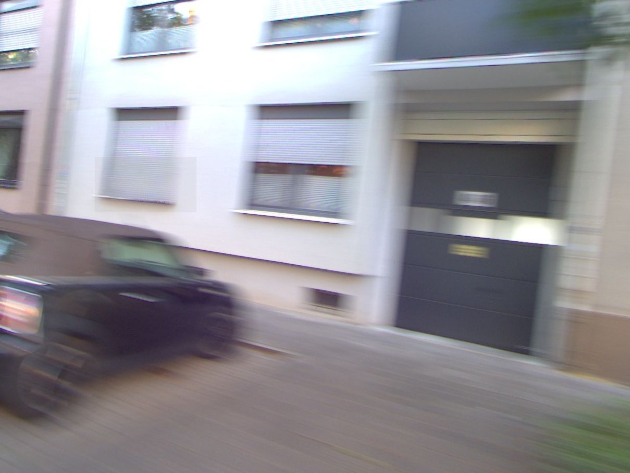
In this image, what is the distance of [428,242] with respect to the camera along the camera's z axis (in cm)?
875

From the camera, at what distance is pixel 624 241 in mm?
7140

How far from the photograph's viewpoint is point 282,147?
927 centimetres

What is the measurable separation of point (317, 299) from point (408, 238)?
1.83 metres

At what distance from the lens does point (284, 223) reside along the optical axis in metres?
9.05

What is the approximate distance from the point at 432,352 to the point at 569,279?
2.03 meters

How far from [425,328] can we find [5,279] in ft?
22.1

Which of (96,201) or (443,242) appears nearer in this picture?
(443,242)

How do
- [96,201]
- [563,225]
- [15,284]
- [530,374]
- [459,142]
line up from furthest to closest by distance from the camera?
1. [96,201]
2. [459,142]
3. [563,225]
4. [530,374]
5. [15,284]

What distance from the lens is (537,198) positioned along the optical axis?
321 inches

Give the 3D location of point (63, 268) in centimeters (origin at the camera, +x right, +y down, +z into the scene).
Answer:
(-188, 23, 365)

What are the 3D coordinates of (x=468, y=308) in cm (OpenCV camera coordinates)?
(238, 109, 843)

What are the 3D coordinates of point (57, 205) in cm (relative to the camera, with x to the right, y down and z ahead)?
(-613, -71, 1159)

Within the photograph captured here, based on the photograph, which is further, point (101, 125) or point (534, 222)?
point (101, 125)

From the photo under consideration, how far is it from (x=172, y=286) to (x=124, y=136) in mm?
7229

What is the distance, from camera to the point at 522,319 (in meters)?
8.11

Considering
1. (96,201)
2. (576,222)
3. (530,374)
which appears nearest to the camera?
(530,374)

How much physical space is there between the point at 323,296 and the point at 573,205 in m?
3.92

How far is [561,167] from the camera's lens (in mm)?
8048

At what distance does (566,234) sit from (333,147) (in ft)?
12.1

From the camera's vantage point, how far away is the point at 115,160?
11010 millimetres

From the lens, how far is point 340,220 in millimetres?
8773

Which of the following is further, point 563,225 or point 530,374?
point 563,225
